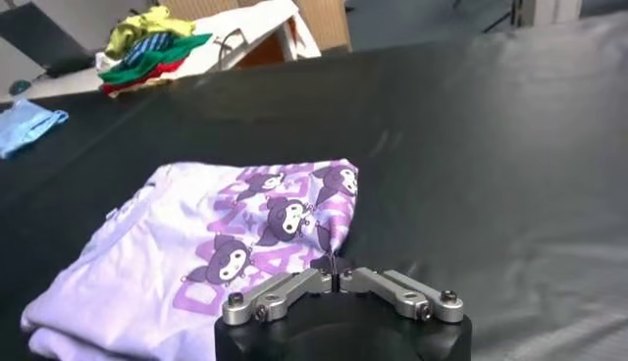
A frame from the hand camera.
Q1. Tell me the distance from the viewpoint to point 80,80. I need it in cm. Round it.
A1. Around 115 cm

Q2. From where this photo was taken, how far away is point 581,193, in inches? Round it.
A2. Around 9 in

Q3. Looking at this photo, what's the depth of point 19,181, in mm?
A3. Around 601 mm

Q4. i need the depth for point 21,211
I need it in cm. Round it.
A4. Around 50 cm

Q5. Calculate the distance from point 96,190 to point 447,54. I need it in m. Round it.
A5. Around 0.55 m

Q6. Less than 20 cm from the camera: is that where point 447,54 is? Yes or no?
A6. No

